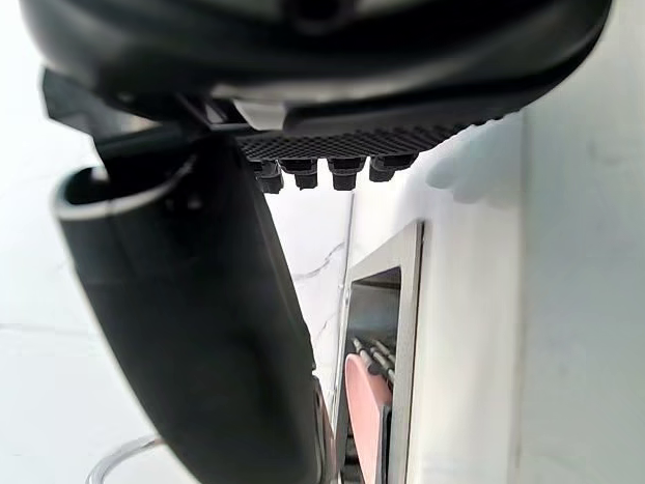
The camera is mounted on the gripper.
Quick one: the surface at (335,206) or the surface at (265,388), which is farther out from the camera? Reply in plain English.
That's the surface at (335,206).
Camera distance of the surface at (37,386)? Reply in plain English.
Its depth is about 18.7 inches.
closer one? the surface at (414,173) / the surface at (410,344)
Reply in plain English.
I'd say the surface at (410,344).
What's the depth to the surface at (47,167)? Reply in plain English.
The depth is 17.9 inches.
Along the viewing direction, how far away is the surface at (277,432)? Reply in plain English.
Estimated at 2.7 inches.
